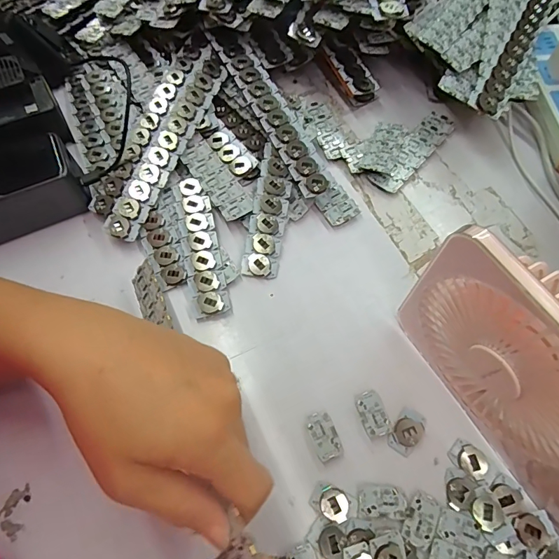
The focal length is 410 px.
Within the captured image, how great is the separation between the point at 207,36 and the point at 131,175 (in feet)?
0.540

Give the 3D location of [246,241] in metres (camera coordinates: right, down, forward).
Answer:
(-0.028, -0.032, 0.340)

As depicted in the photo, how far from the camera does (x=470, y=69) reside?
0.365 meters

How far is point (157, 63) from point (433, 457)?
1.444ft

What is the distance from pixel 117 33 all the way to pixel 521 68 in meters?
0.393

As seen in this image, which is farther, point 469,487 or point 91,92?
point 91,92

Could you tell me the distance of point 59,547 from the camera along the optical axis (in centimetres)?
25.8

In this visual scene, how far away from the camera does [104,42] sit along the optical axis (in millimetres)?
433

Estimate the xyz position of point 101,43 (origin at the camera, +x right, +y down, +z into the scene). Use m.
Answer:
(-0.189, -0.252, 0.432)

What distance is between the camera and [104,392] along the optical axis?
183mm

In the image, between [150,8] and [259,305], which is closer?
[259,305]

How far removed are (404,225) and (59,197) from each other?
0.294m

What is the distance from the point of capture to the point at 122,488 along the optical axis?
18.2 centimetres

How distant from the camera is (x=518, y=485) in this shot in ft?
0.863

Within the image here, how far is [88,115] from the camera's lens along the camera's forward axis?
399 millimetres

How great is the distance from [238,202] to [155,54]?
0.693ft

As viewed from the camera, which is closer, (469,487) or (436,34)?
(469,487)

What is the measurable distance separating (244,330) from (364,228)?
0.136 m

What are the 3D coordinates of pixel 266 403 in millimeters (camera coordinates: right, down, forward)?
(-9, 90, 292)

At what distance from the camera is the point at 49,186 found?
32.6 cm

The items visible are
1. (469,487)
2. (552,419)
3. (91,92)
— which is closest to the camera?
(552,419)

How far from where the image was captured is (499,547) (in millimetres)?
246

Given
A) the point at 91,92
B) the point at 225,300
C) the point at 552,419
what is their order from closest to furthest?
the point at 552,419
the point at 225,300
the point at 91,92
